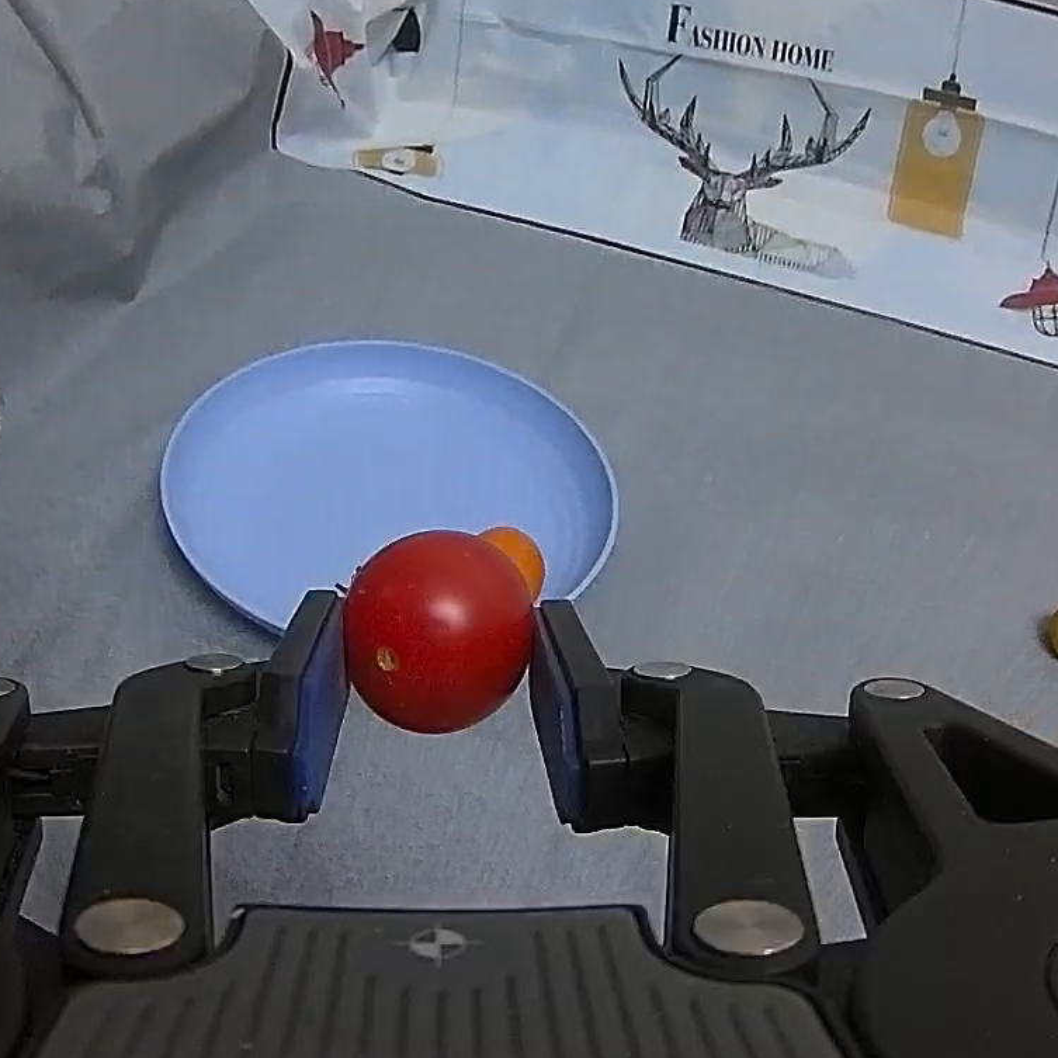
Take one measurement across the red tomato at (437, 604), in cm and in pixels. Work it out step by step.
True size ≈ 2.6 cm
Endpoints: (437, 531), (437, 732)
Apparent size = 732 − 531 = 201 px
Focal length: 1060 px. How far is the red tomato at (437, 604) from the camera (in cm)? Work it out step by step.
Distance = focal length × true size / apparent size = 1060 × 2.6 / 201 = 13.7 cm
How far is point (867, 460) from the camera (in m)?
0.511
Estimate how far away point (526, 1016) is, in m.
0.050
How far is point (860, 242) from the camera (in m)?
0.696
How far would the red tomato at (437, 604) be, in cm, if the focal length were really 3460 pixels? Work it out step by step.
Distance = focal length × true size / apparent size = 3460 × 2.6 / 201 = 44.8 cm
